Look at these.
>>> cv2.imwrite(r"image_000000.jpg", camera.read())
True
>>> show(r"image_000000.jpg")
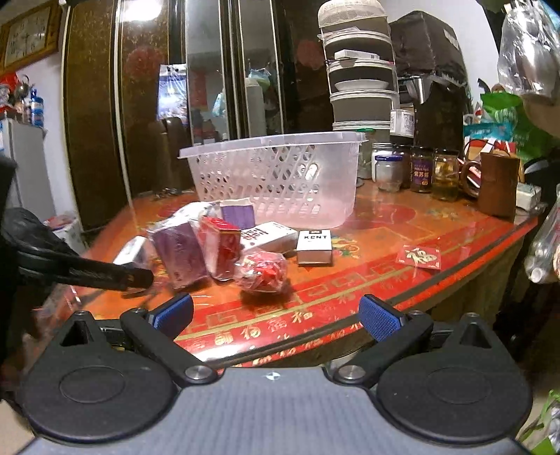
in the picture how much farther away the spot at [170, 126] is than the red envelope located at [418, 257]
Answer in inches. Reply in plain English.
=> The spot at [170, 126] is 18.9 in farther back.
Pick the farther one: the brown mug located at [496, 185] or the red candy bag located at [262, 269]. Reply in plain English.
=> I'd go with the brown mug.
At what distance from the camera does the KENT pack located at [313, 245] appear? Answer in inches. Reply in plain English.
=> 10.7 in or so.
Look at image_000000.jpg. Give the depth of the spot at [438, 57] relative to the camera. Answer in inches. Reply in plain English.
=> About 31.7 in from the camera.
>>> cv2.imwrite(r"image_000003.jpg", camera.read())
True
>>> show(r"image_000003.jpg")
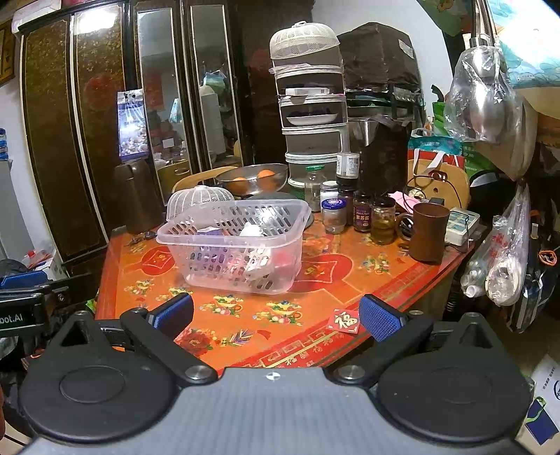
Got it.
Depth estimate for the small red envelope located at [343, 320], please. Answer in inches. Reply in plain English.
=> Maybe 15.8 in.
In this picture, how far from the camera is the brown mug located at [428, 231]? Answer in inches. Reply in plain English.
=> Looks like 18.8 in.
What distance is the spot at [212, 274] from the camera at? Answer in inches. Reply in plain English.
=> 19.5 in from the camera.
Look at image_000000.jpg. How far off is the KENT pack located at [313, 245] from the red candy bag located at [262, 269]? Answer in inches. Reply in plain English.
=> Estimated: 3.3 in.
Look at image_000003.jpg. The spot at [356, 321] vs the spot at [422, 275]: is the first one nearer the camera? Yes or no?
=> Yes
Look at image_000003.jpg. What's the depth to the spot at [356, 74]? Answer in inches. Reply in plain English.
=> I'd estimate 42.8 in.
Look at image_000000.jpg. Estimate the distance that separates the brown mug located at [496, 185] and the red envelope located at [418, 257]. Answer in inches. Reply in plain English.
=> approx 10.2 in
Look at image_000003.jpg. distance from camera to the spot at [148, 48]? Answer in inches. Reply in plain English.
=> The spot at [148, 48] sits about 40.1 in away.
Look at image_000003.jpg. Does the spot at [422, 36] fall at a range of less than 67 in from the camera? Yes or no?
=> Yes
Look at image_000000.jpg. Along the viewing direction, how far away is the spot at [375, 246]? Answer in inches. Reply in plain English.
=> 11.7 in.
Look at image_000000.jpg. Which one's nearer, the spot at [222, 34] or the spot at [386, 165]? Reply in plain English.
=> Closer: the spot at [386, 165]
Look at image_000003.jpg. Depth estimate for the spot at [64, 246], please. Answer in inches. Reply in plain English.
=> Estimated at 43.2 in.
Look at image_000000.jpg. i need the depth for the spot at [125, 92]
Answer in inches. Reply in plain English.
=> The camera is 40.2 in from the spot at [125, 92].
